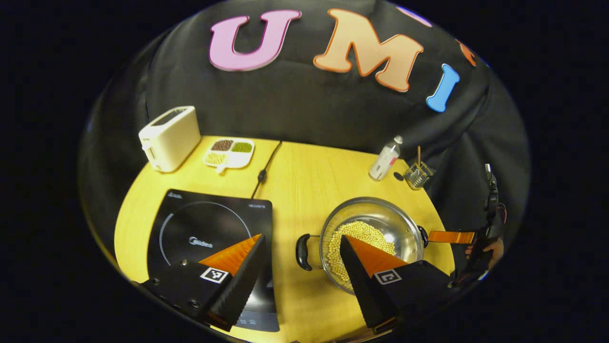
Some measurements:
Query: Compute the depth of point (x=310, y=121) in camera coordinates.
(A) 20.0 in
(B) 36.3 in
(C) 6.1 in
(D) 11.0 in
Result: (A) 20.0 in
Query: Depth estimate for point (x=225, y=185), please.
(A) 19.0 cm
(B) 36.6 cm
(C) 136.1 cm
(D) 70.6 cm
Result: (B) 36.6 cm
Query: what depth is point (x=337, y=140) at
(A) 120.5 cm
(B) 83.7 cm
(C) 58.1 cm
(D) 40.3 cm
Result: (C) 58.1 cm
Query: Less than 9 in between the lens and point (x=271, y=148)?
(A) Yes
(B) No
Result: (B) No
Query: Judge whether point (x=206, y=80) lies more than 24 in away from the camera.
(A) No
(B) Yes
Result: (A) No
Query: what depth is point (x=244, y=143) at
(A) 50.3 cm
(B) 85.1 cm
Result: (A) 50.3 cm
